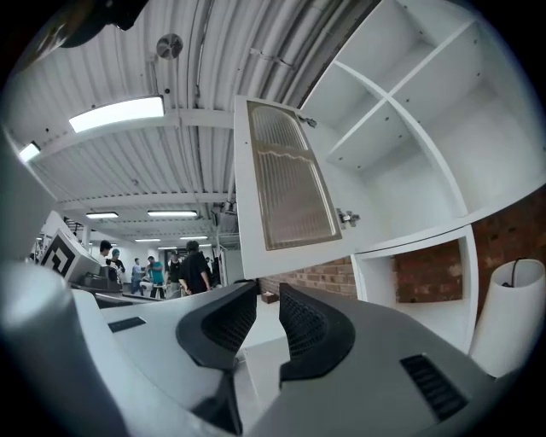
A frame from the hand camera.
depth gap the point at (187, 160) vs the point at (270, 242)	148cm.
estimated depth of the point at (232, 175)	177cm.
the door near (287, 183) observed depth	31cm.
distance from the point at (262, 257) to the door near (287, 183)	19cm.
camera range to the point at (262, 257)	23cm.
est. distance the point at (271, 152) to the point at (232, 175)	162cm.
